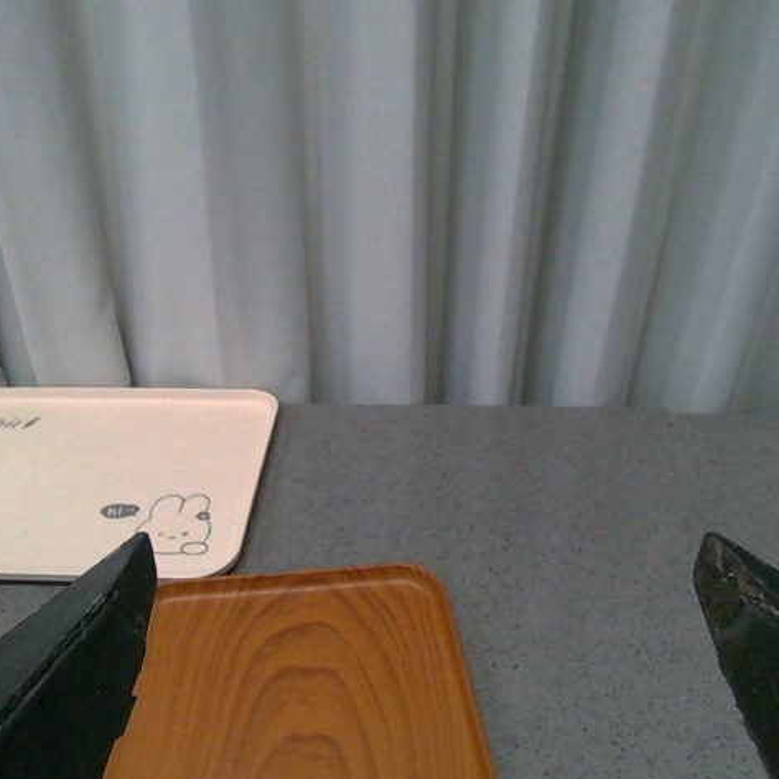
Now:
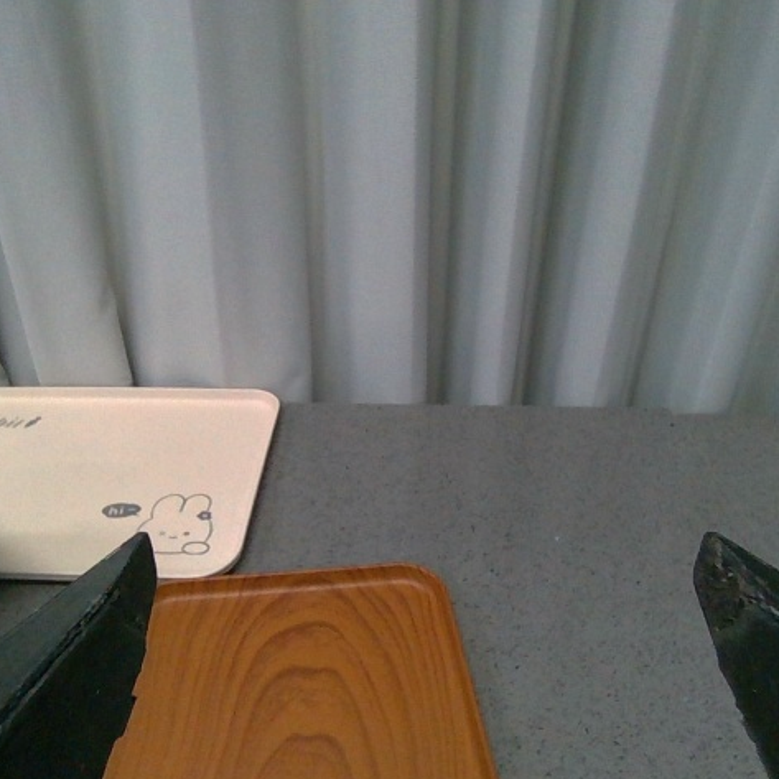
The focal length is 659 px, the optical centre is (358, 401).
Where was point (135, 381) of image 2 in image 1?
[134, 381]
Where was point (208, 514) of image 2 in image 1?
[206, 515]
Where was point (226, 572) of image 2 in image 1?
[225, 572]
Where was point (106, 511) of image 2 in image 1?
[104, 511]
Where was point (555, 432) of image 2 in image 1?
[554, 432]
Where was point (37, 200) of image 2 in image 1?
[35, 201]
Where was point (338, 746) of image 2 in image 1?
[336, 746]
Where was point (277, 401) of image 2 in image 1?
[275, 401]
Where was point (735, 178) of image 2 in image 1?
[732, 178]
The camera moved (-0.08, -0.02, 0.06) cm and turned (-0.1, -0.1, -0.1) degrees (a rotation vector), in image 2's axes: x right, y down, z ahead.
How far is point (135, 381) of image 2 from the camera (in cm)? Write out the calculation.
Match in image 1: (134, 381)
Lens distortion: small
Without the rotation = (134, 381) rotated by (0.1, 0.1, 0.1) degrees = (135, 379)
Disparity in y = 379 - 381 = -2 px, too small to triangulate
Depth by eye ≈ 71.2 cm
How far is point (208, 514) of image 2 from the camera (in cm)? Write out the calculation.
Match in image 1: (206, 515)
Lens distortion: small
Without the rotation = (206, 515) rotated by (0.1, 0.1, 0.1) degrees = (207, 514)
Disparity in x = 207 - 208 = -1 px, too small to triangulate
Depth by eye ≈ 54.2 cm
